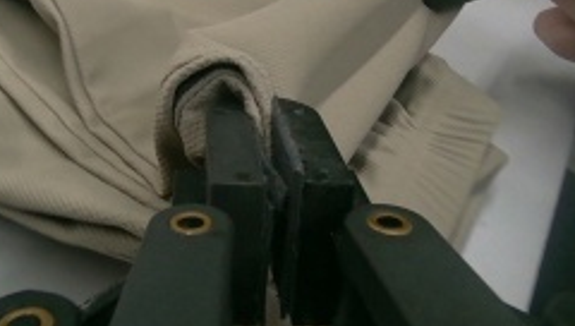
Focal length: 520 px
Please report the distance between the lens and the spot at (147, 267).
I'd say 0.06 metres.
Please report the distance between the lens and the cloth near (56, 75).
I'd say 0.17 metres.
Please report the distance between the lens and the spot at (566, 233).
I'd say 0.23 metres.
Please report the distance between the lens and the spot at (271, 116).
I'd say 0.10 metres.
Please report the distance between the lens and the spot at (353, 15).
I'd say 0.16 metres.
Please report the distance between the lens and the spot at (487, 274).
I'd say 0.19 metres.
